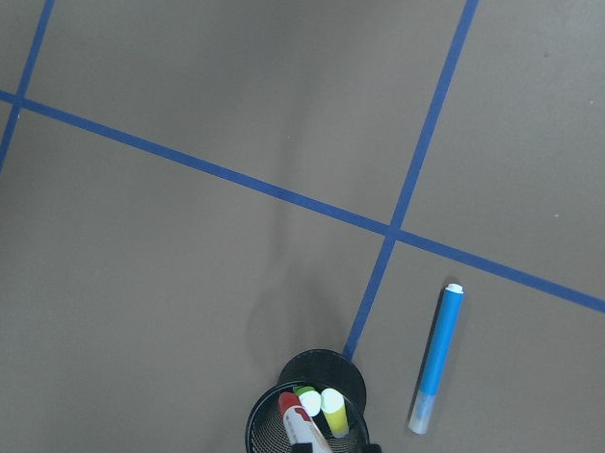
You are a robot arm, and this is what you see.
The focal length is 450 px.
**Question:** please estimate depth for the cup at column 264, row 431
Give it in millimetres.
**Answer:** 341 millimetres.

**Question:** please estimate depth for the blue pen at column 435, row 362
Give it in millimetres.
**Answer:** 384 millimetres.

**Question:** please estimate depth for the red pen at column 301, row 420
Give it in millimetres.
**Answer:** 223 millimetres.

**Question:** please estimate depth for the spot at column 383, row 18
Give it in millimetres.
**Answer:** 402 millimetres.

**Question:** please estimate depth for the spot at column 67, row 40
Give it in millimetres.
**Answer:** 448 millimetres.

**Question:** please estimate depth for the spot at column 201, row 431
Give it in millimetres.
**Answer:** 427 millimetres.

